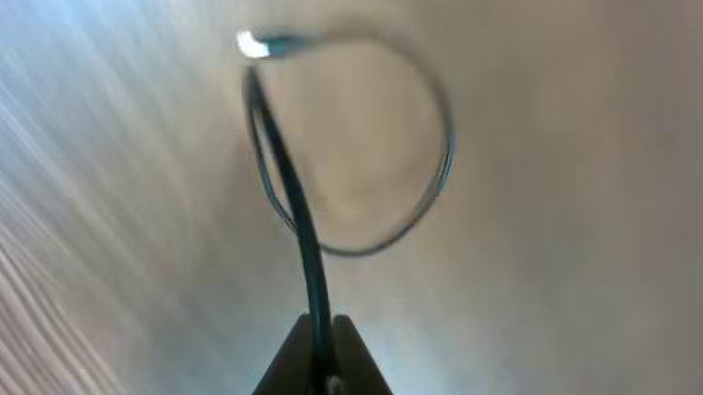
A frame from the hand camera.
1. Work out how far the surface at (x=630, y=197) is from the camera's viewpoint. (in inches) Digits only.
13.4
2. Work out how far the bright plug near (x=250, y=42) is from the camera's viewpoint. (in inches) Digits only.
8.4
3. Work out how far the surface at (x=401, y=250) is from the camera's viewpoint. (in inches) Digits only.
11.0
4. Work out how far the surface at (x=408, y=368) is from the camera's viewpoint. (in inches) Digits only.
12.0
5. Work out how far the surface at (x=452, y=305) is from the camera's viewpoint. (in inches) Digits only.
12.0
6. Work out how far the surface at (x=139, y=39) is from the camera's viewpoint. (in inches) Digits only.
7.7
